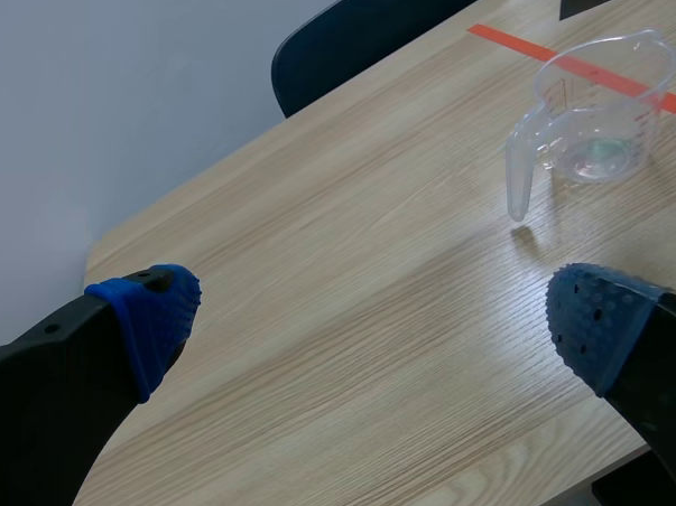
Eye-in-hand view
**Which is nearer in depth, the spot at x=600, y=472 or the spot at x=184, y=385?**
spot at x=600, y=472

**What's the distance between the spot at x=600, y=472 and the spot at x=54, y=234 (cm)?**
69.1

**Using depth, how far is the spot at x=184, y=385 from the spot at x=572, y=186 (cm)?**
39.5

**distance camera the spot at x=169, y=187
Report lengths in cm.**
79.2

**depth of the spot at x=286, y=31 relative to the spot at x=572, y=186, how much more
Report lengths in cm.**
36.4

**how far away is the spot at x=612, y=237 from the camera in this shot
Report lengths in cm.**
33.3

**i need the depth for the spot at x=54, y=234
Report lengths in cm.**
62.6

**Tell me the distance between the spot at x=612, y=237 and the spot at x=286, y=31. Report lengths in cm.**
62.0

